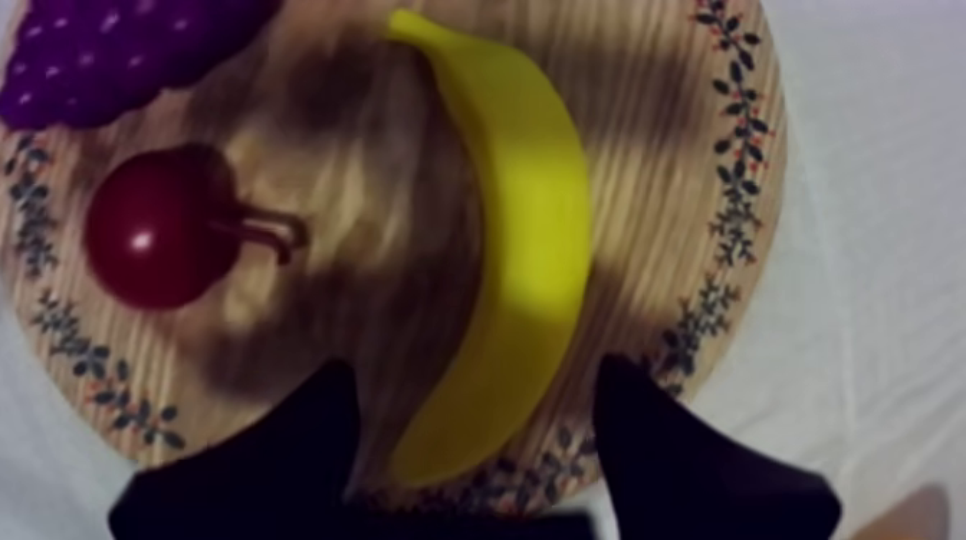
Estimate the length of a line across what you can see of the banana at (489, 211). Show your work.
Actual span: about 12.3 cm
Edges: (489, 42), (490, 454)
Apparent span = sqrt((490 - 489)^2 + (454 - 42)^2) = 412 px
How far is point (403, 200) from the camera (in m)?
0.178
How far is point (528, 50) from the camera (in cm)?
18.0
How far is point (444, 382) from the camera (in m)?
0.165
